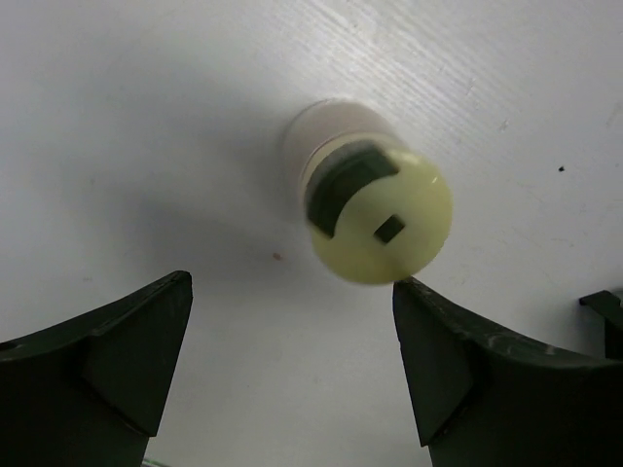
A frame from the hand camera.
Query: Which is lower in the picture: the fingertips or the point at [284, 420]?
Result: The point at [284, 420].
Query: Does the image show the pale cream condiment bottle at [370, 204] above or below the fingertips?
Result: Above.
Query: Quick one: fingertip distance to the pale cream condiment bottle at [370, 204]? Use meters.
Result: 0.049 m.
